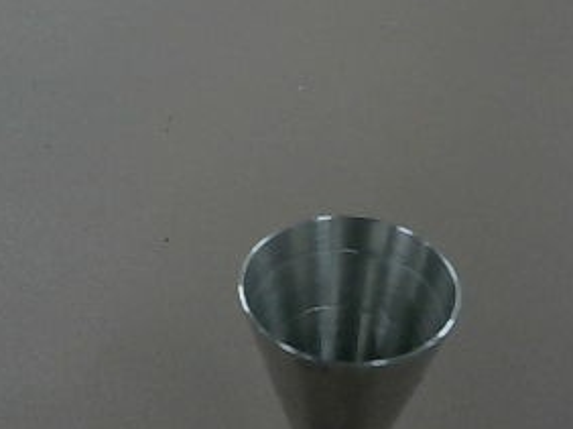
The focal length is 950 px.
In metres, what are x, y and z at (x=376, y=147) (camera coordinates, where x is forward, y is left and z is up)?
(0.446, -0.043, 0.032)

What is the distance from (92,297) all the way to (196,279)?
0.040 m

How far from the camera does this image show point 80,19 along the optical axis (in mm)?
543

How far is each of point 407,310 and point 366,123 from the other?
25.1 centimetres

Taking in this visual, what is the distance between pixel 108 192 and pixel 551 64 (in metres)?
0.254

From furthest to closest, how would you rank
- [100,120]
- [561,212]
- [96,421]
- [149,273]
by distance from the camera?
[100,120], [561,212], [149,273], [96,421]

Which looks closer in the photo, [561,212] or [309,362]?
[309,362]

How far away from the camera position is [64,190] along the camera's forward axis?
41.5 centimetres

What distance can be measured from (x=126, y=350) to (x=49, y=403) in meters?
0.033

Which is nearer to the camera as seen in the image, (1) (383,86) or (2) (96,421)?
(2) (96,421)

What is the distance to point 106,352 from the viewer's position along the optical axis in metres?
0.342

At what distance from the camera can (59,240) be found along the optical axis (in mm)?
390

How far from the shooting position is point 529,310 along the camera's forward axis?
1.189 feet

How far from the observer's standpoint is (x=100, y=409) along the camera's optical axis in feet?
1.057

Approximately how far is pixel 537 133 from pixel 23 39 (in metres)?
0.282

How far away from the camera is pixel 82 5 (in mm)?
557

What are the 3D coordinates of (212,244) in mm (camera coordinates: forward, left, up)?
(389, 30, -12)

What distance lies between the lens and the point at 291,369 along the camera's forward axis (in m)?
0.191

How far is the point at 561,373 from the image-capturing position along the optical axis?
33.8 cm

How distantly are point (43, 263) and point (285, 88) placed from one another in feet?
0.546

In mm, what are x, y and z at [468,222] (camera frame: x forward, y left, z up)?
(402, -78, -3)

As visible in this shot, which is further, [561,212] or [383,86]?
[383,86]

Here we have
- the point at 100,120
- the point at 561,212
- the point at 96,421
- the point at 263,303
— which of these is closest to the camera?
the point at 263,303
